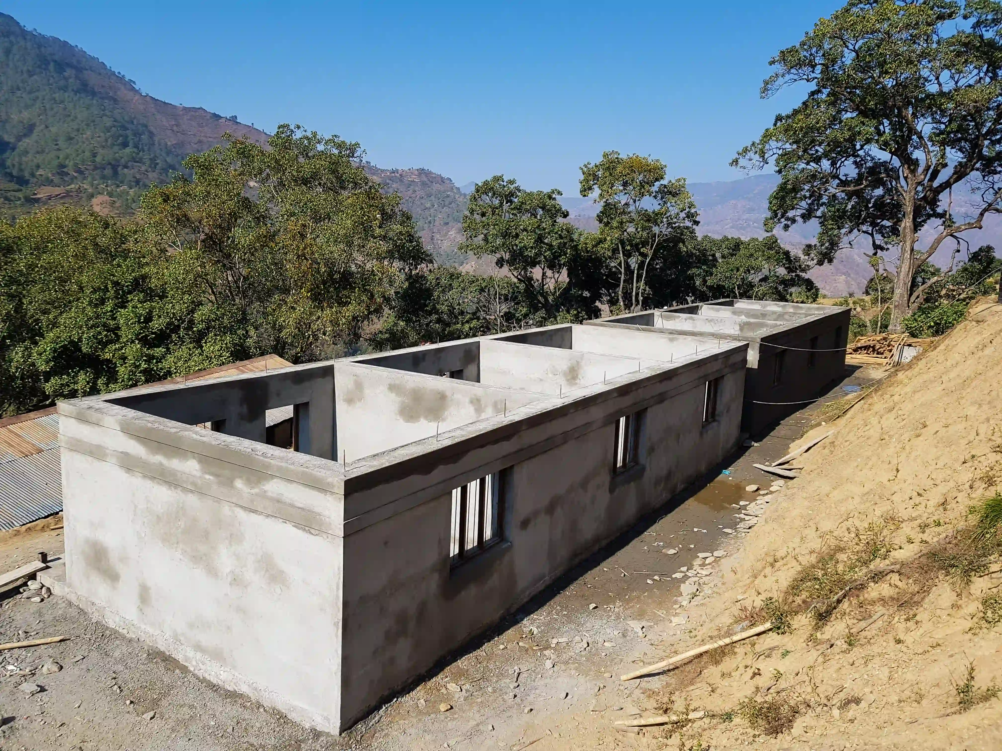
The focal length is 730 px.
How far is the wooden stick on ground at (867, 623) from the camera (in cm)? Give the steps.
Edge pixels: (851, 633), (883, 610)
True size ≈ 38.0 cm
Apparent size = √((883 - 851)² + (633 - 610)²) = 39 px
Depth = focal length × true size / apparent size = 730 × 38.0 / 39 = 711.3 cm
